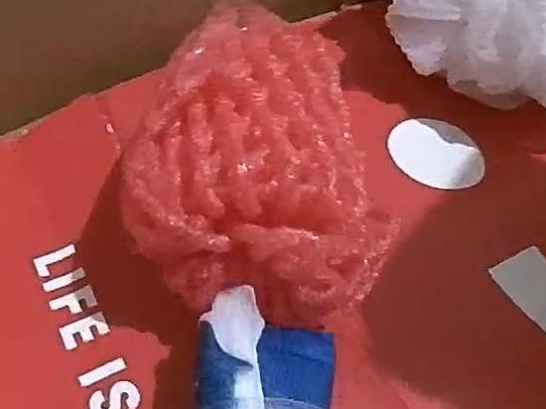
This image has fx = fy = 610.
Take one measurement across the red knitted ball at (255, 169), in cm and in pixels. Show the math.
Real size ≈ 6.0 cm
Opposite edges: (146, 116), (393, 236)
Size in the image = √((393 - 146)² + (236 - 116)²) = 275 px
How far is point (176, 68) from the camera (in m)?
0.130
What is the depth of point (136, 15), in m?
0.182
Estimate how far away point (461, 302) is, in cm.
15.5
